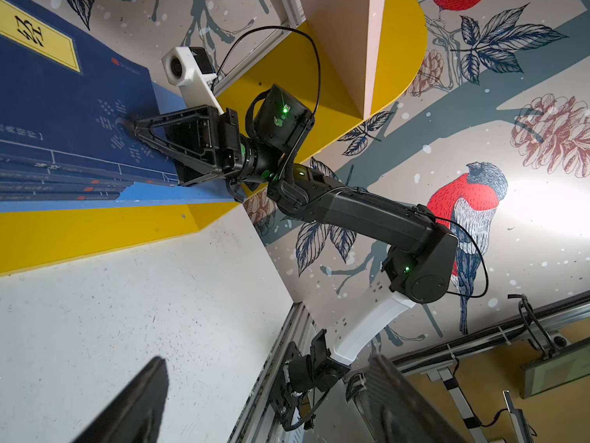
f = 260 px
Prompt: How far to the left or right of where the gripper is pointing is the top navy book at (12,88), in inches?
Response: 6.1 left

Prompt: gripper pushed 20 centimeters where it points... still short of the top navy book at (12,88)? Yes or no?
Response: no

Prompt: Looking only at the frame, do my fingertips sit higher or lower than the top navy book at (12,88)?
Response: lower

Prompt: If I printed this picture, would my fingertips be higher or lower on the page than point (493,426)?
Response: higher

